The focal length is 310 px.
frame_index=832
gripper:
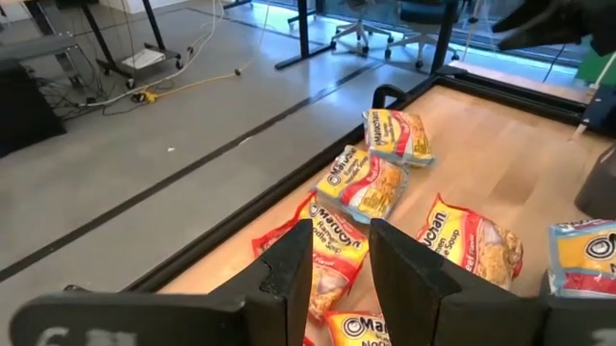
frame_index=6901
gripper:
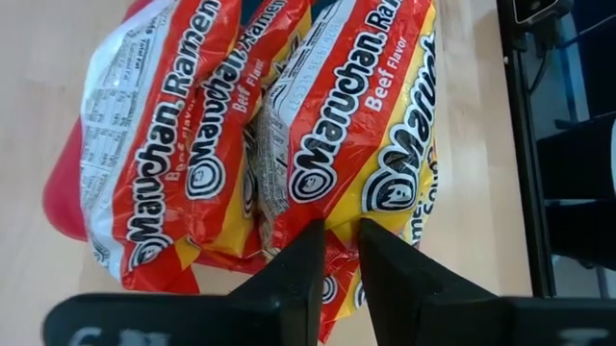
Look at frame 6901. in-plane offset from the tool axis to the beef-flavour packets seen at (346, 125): Right by 0 centimetres, up by 4 centimetres
